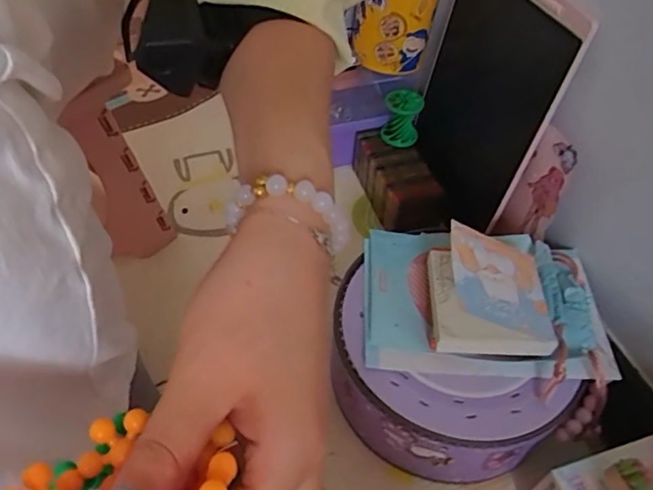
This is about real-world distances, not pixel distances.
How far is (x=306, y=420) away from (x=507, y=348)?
25.8cm

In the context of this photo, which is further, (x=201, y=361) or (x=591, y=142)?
(x=591, y=142)

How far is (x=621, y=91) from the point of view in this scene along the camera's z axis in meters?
0.34

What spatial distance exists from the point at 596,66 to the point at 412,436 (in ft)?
0.98

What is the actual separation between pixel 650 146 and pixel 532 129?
0.620 ft

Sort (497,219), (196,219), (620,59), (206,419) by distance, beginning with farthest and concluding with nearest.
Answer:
(196,219)
(497,219)
(620,59)
(206,419)

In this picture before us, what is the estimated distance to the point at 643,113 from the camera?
1.041 ft

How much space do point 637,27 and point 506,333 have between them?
211 millimetres

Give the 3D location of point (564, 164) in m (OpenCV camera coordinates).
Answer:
(0.202, -0.068, 0.454)

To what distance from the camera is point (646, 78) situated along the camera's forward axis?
0.30 meters

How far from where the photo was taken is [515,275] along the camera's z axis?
0.41 metres

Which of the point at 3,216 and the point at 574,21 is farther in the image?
the point at 574,21

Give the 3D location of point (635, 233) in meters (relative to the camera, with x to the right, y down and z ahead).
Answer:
(0.220, -0.008, 0.381)

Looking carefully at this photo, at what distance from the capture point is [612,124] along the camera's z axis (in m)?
0.37

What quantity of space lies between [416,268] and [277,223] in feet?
0.96

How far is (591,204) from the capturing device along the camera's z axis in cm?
43.0

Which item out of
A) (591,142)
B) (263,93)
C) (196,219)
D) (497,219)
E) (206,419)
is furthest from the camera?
(196,219)

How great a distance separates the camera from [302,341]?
0.19 meters

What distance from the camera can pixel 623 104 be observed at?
34.3 centimetres

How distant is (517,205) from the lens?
525 millimetres

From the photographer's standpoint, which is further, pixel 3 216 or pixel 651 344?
pixel 651 344

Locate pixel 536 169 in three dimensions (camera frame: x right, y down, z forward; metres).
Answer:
(0.195, -0.070, 0.496)

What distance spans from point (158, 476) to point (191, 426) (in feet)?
0.05
